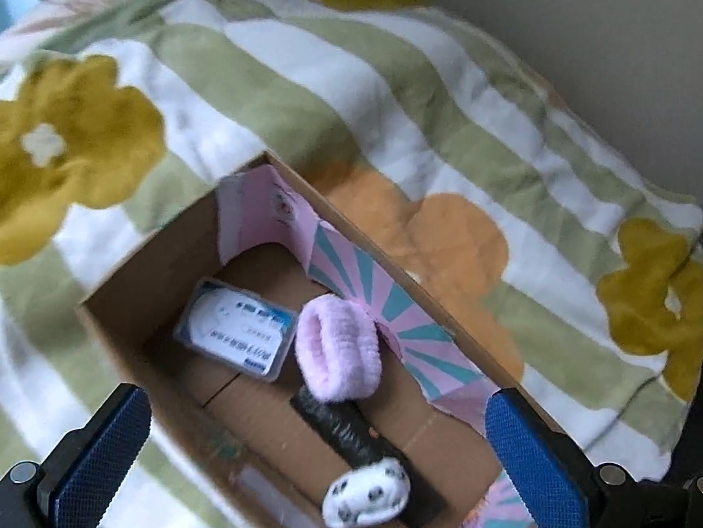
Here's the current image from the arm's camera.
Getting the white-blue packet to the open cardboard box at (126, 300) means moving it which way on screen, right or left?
left
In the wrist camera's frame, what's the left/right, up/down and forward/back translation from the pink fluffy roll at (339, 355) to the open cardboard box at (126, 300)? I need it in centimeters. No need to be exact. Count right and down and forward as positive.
(-14, -4, -2)
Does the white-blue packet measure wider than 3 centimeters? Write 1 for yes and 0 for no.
1
